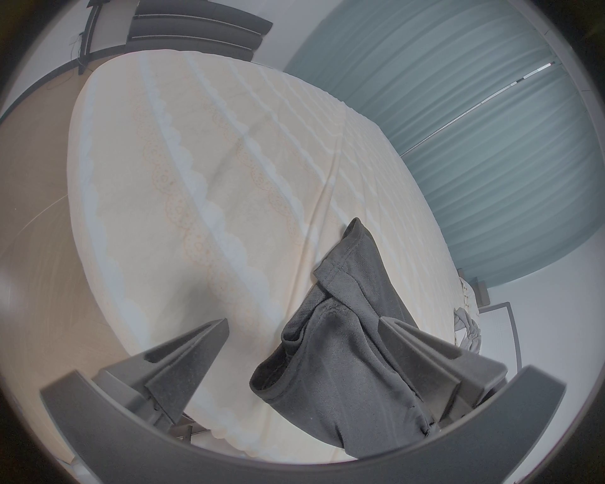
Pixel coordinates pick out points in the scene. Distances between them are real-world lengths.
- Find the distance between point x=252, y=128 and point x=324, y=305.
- about 20.1 cm
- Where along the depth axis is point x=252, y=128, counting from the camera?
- about 16.2 cm
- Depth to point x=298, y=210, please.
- about 15.9 cm
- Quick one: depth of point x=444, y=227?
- about 121.8 cm
